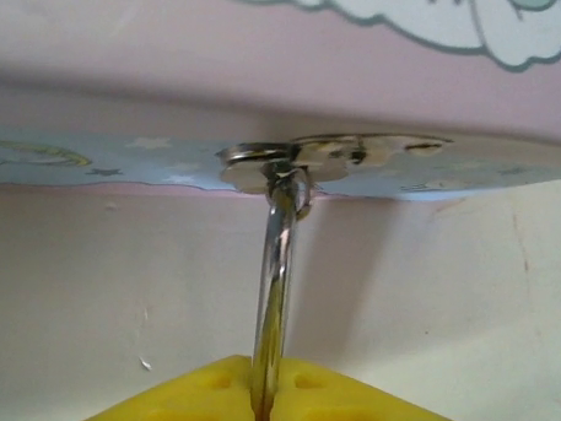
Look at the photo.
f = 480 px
Query: After turning the picture upside down, would the hasp @ 335,156 end up nearer the top edge than the shackle @ 275,275?
Result: no
Query: If the image is covered over from the top downward, is the hasp @ 335,156 hidden before the shackle @ 275,275?
Result: yes
